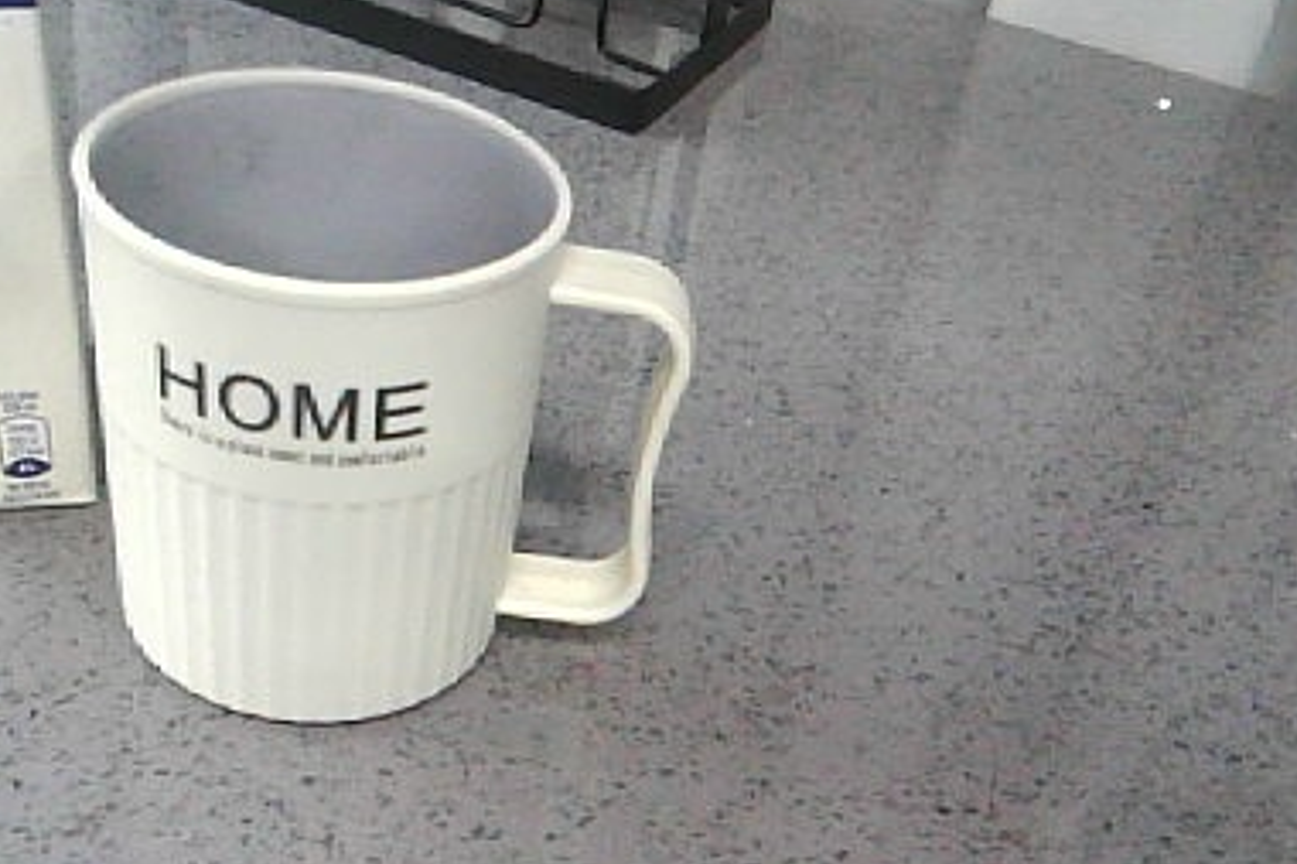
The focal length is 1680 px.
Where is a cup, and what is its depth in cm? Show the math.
Pixel: (329, 257)
Edge pixels: (363, 77), (432, 694)
Size in the image = sqrt((432 - 363)^2 + (694 - 77)^2) = 621 px
Real size: about 11.6 cm
Depth = focal length * real size / size in the image = 1680 * 11.6 / 621 = 31.4 cm
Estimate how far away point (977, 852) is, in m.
0.32
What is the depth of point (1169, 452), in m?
0.44
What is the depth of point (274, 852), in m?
0.30
